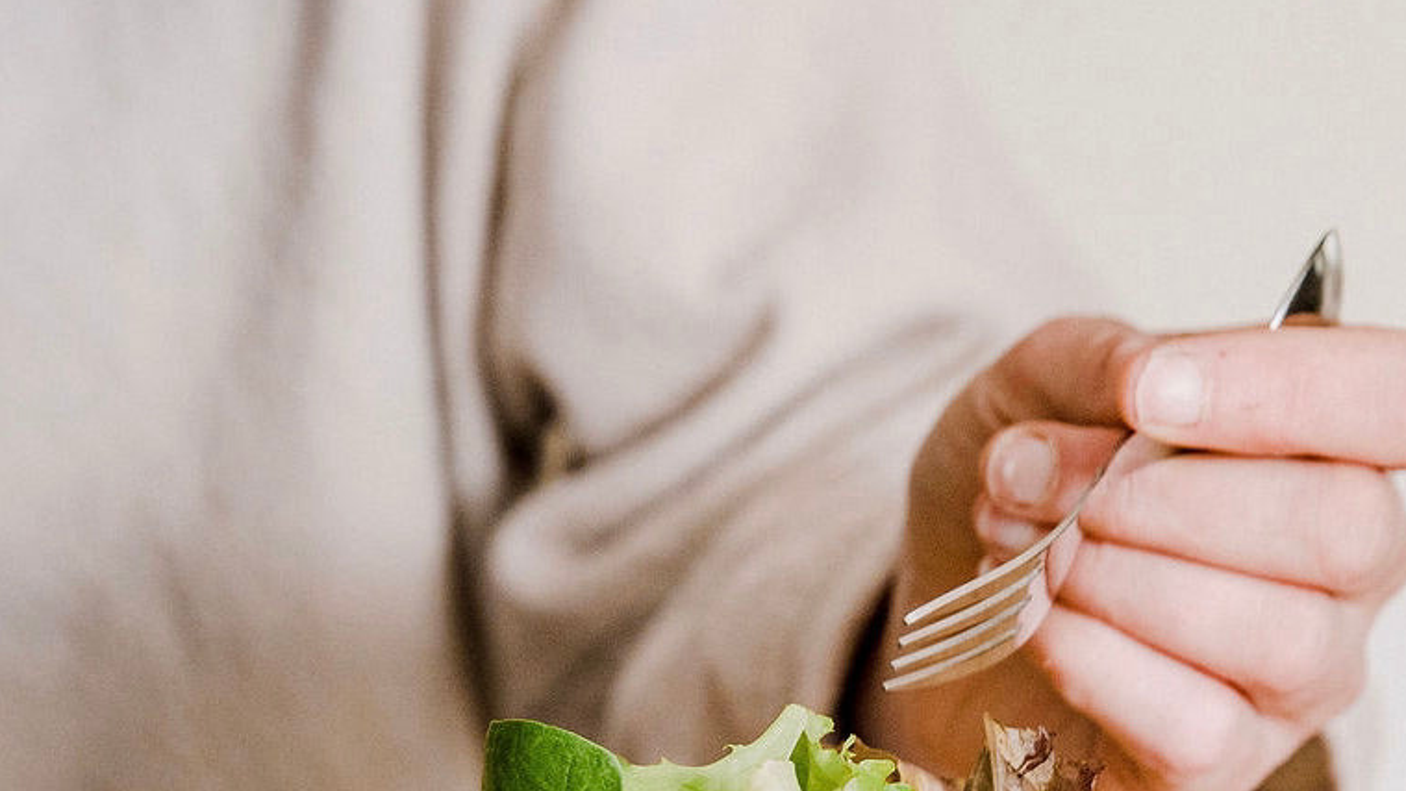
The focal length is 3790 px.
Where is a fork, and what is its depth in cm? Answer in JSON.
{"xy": [1016, 578], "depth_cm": 63.3}
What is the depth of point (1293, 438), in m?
0.650
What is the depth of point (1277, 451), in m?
0.655
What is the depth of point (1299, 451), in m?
0.655
